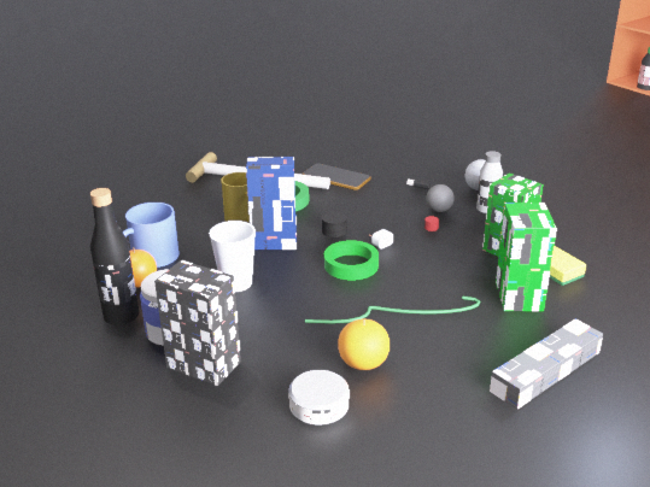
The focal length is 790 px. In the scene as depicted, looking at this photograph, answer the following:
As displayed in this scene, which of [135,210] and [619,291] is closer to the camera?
[619,291]

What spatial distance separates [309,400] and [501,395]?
0.280 metres

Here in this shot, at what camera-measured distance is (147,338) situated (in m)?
1.270

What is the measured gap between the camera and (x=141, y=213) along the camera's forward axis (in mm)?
1495

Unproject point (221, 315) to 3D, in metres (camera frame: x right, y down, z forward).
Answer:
(-0.149, 0.103, 1.138)

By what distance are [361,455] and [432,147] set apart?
40.71 inches

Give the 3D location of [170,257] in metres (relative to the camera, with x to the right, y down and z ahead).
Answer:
(-0.288, 0.026, 1.473)

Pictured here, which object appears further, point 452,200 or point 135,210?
point 452,200

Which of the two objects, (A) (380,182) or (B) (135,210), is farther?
(A) (380,182)

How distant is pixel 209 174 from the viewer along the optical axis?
1811 millimetres

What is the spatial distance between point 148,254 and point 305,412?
1.533 ft

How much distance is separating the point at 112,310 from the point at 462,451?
607 mm

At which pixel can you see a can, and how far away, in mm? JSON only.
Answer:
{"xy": [318, 397], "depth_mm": 1102}

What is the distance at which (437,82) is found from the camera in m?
2.335

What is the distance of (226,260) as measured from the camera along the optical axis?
135.5 cm

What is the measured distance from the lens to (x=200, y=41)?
2.732 metres

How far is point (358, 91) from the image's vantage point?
7.482 feet

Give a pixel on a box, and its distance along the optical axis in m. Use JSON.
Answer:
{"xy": [545, 363], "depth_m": 1.155}

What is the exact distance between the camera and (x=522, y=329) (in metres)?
1.290

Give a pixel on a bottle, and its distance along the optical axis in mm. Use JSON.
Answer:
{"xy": [112, 263], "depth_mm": 1253}
